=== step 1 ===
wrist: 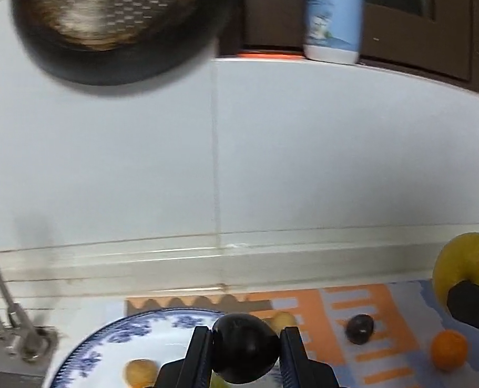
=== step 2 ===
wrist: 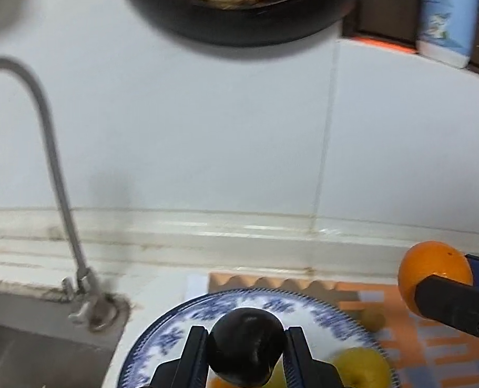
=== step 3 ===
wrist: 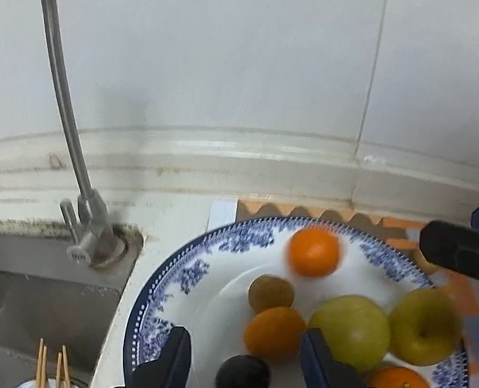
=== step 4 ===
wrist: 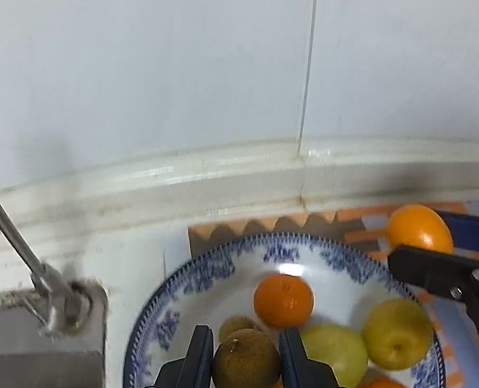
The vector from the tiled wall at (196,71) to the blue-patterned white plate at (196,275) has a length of 15.1 centimeters.
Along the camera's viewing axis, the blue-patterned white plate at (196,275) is 23.0 centimeters out.
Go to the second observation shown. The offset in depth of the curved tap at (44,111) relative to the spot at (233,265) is -14.7 centimeters.
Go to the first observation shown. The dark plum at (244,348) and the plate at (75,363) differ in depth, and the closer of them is the dark plum.
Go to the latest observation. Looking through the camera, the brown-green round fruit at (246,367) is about 9.7 centimeters away.
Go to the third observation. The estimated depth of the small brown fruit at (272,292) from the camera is 18.3 centimeters.
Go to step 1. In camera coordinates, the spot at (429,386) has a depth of 21.2 centimeters.
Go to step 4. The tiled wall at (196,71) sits 22.6 centimeters from the camera.
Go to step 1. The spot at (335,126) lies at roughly 31.7 centimeters from the camera.
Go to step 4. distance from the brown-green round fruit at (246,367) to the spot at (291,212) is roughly 20.1 centimeters
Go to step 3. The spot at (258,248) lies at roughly 23.7 centimeters from the camera.
